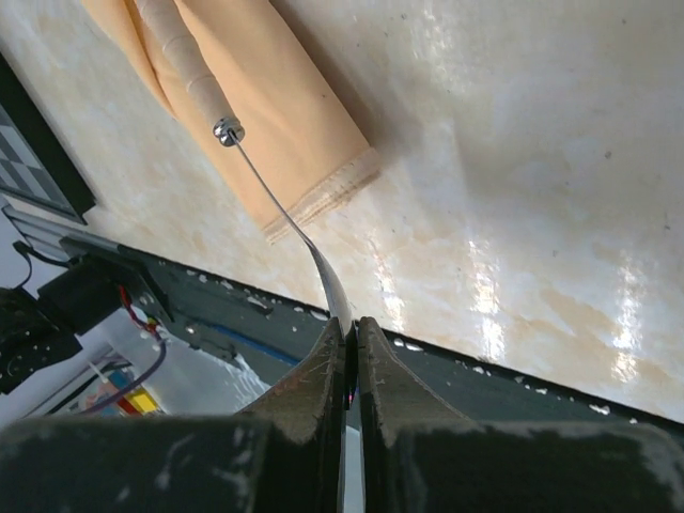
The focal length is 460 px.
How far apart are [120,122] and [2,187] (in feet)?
1.00

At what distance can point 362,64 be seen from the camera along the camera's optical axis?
15.4 centimetres

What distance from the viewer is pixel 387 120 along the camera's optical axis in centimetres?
16.1

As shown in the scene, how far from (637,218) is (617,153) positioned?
0.02 meters

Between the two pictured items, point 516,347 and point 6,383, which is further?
point 6,383

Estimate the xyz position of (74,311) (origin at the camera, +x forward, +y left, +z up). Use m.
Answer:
(0.462, 0.260, -0.054)

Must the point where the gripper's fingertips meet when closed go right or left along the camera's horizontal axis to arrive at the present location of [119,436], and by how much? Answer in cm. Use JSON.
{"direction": "left", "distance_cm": 2.0}

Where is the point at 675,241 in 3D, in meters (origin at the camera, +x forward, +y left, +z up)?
(0.123, -0.094, 0.004)

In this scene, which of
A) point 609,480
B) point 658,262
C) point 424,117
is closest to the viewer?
point 609,480

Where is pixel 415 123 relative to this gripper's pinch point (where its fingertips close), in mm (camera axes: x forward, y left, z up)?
(6, -20, 66)

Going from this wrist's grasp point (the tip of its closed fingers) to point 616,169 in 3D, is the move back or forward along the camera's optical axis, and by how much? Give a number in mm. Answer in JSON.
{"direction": "back", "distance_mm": 27}

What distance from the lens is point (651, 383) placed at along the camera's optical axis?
0.518ft

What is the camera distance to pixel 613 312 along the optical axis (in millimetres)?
150

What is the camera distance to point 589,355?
0.17 m

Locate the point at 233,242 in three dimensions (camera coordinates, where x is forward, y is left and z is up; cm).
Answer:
(29.6, 6.8, 0.9)

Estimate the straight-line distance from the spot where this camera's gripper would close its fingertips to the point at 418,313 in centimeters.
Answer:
7.8

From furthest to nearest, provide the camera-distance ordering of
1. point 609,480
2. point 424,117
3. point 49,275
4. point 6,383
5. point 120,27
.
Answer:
point 49,275 → point 6,383 → point 120,27 → point 424,117 → point 609,480

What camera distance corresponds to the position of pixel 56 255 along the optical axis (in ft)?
2.12

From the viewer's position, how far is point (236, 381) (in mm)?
466

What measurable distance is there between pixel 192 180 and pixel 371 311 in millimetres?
132

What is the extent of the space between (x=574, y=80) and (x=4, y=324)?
1.560 ft

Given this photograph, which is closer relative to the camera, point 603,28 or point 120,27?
point 603,28

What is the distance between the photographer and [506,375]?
206 millimetres

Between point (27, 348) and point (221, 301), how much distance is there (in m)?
0.20

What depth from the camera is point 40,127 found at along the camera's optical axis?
36.5 cm

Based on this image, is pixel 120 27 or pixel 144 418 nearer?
pixel 144 418

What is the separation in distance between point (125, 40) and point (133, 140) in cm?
11.1
